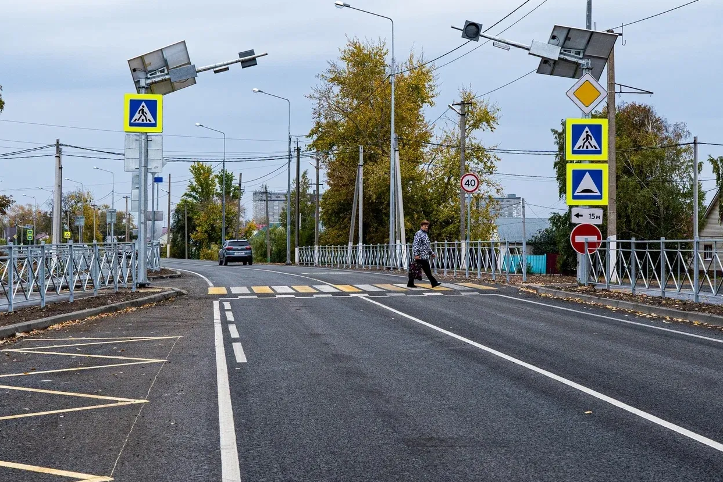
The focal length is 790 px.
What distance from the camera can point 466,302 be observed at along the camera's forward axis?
16682 millimetres

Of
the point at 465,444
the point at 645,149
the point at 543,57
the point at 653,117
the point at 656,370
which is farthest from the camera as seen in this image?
the point at 653,117

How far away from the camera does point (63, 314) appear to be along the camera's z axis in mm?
13870

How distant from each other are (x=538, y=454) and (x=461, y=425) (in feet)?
2.89

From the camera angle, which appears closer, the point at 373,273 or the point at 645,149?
the point at 373,273

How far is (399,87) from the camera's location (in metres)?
54.4

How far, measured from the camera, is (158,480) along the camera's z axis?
15.3ft

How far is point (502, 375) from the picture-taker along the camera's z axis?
809cm

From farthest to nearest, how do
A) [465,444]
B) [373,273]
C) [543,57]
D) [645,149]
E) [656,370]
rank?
[645,149]
[373,273]
[543,57]
[656,370]
[465,444]

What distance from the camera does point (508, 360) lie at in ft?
29.6

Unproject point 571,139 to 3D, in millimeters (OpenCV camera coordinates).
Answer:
(4988, -2418, 18734)

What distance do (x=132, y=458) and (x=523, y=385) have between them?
12.7ft

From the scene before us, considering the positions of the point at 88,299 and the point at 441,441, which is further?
the point at 88,299

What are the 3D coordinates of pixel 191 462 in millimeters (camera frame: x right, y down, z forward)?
(-1091, 1418, 5045)

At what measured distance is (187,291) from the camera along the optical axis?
21487mm

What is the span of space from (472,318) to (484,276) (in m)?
13.7

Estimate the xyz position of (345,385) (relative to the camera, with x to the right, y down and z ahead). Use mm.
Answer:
(-150, 1380, 7509)

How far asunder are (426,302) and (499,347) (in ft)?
21.5

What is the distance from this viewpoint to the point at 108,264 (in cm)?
1915

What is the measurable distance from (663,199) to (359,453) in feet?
148

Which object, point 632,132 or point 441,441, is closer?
point 441,441

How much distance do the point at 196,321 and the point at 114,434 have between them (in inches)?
302

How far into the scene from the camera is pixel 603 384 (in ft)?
25.0
